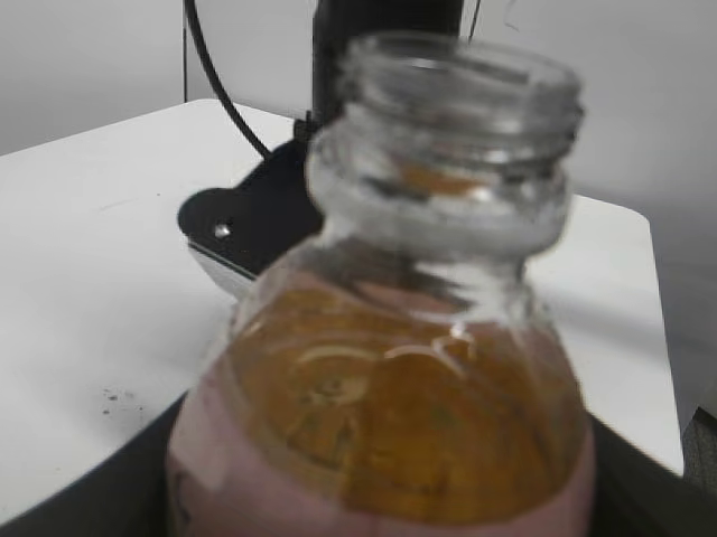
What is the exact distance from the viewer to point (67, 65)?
0.625 meters

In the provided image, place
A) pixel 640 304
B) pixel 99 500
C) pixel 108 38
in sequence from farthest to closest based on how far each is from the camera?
pixel 108 38
pixel 640 304
pixel 99 500

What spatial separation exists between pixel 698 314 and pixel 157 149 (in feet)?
2.067

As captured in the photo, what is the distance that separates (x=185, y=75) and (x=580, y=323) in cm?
63.0

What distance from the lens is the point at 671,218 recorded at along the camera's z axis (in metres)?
0.609

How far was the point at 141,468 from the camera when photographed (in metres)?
0.080

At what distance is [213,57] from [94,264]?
0.454 m

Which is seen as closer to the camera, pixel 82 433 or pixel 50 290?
pixel 82 433

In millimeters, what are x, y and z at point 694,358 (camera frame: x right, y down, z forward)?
(399, 129, 661)

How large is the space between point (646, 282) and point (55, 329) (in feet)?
1.444

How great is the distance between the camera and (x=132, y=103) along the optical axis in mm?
723

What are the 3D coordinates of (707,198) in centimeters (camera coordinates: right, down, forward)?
(36.8, -5.4, 58.7)

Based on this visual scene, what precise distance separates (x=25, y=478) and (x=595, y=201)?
0.563 metres

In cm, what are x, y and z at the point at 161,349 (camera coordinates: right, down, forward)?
(-11.4, 5.8, 32.2)

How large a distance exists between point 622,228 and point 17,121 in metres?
0.642

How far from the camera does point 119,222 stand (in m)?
0.441

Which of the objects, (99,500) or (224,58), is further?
(224,58)

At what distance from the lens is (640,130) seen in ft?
1.928

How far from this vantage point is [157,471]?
0.080 metres

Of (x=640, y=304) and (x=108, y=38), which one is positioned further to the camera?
(x=108, y=38)

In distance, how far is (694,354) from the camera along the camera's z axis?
2.160 ft

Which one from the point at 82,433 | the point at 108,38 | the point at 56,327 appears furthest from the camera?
the point at 108,38

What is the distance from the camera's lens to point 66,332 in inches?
12.77
